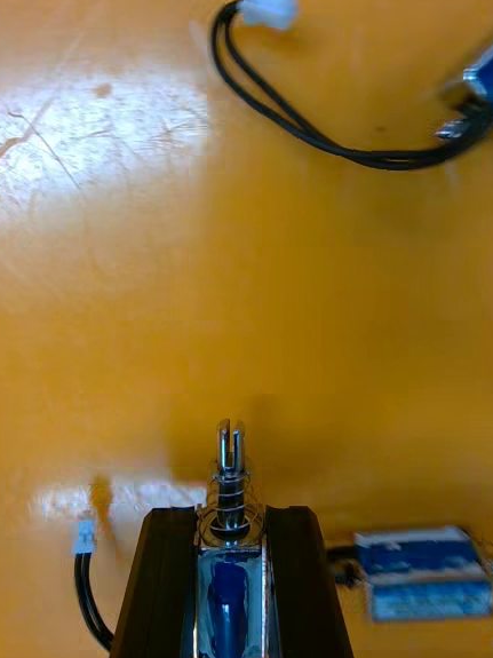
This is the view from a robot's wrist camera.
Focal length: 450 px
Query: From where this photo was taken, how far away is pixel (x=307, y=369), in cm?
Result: 10.6cm
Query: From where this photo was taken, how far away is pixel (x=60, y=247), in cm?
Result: 9.7cm
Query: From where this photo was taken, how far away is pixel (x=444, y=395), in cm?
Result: 10.8cm
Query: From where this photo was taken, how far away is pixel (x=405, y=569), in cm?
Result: 10.8cm
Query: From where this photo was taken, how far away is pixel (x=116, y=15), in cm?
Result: 8.3cm
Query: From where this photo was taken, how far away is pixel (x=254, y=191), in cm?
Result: 9.3cm
